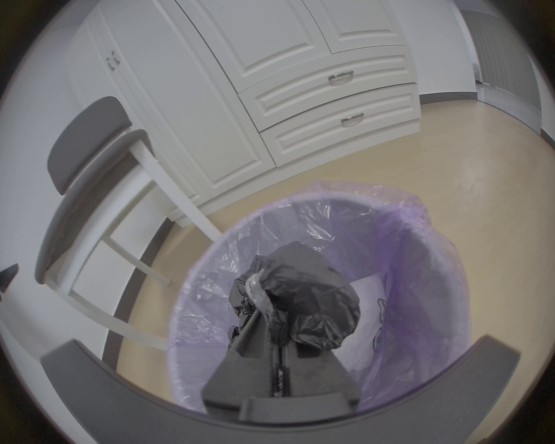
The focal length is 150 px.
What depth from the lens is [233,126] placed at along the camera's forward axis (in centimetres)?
55.3

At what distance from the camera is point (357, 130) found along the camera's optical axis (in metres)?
0.558

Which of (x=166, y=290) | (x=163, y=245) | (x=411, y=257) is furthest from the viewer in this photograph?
(x=163, y=245)

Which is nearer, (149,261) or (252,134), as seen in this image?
(252,134)

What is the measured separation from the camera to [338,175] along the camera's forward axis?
57.8 centimetres

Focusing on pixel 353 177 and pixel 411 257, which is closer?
pixel 411 257

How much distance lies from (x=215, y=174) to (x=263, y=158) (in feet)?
0.845

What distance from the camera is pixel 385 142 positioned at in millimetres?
587

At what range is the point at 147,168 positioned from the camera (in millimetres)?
197

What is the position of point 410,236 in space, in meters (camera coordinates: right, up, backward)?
(0.090, -0.010, -0.081)

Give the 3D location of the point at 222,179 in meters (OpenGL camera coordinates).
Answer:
(-0.280, 0.220, -0.727)

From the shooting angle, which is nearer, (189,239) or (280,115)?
(280,115)

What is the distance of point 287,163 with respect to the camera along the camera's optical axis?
2.251 feet

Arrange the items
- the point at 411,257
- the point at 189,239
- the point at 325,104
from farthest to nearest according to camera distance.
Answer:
the point at 189,239 > the point at 325,104 > the point at 411,257

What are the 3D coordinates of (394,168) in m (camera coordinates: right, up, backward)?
(0.434, 0.199, -0.453)

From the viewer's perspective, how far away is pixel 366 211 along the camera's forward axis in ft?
0.375

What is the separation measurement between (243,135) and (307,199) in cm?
58.2

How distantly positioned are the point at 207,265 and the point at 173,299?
563 millimetres

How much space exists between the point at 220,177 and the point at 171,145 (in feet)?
0.956

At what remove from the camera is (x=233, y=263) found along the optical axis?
6.58 inches

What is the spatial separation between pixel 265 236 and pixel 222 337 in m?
0.122

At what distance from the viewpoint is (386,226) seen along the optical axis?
0.102 metres

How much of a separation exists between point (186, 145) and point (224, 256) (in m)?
0.686
